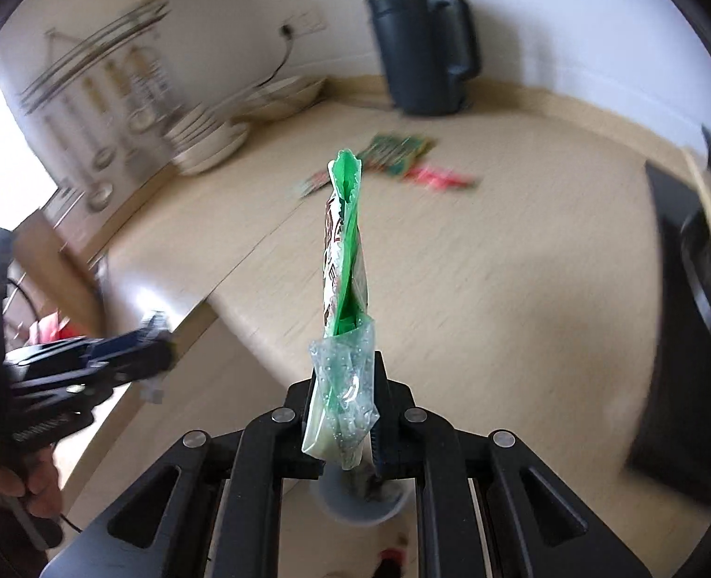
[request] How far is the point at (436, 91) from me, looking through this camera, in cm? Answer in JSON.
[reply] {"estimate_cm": 37.1}
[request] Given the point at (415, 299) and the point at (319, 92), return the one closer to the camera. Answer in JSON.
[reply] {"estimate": "point at (415, 299)"}
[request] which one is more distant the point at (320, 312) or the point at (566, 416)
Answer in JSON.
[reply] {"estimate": "point at (320, 312)"}
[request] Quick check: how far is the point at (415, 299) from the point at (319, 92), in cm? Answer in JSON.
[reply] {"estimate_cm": 69.1}
